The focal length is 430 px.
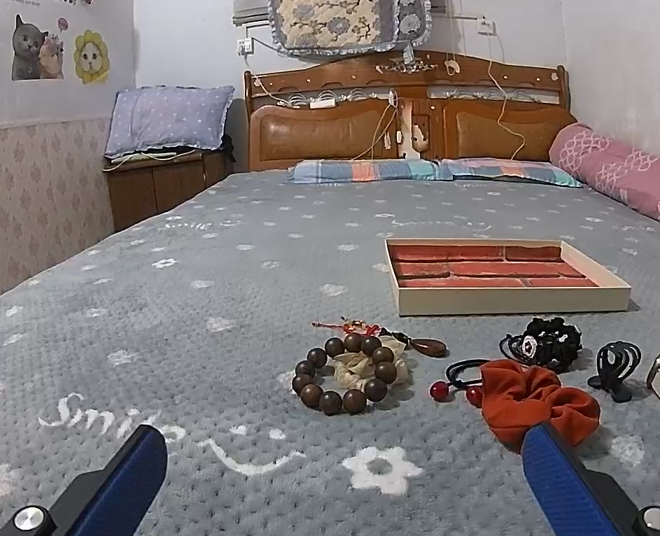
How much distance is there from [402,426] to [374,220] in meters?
0.781

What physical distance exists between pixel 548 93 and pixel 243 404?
2.451 m

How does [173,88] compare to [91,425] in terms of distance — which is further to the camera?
[173,88]

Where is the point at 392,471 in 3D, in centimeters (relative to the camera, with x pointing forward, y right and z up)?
(26.5, 4.2, -13.5)

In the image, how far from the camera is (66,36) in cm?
162.3

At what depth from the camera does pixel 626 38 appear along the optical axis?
1388 millimetres

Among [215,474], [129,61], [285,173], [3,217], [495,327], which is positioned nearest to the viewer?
[215,474]

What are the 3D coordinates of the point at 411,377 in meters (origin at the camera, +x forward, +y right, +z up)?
(0.388, 0.075, -0.101)

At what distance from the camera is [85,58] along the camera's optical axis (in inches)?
71.19

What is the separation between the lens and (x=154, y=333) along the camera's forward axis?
48.1 centimetres

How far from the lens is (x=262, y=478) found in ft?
0.855

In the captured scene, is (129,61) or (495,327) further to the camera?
(129,61)

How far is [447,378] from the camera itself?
1.258 ft

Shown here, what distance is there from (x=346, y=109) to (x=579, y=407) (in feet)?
7.000

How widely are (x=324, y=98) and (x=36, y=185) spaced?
1512mm

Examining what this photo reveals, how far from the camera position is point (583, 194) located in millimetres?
1498

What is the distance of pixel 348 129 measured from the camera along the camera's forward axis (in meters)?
2.145

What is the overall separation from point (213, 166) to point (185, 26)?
99.7 centimetres

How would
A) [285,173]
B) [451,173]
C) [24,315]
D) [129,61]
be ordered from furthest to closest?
[129,61], [285,173], [451,173], [24,315]

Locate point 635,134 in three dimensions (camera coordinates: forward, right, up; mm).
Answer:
(1468, 1304, 613)

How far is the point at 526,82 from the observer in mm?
2089

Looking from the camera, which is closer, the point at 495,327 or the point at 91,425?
the point at 91,425

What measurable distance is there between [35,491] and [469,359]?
0.406 metres
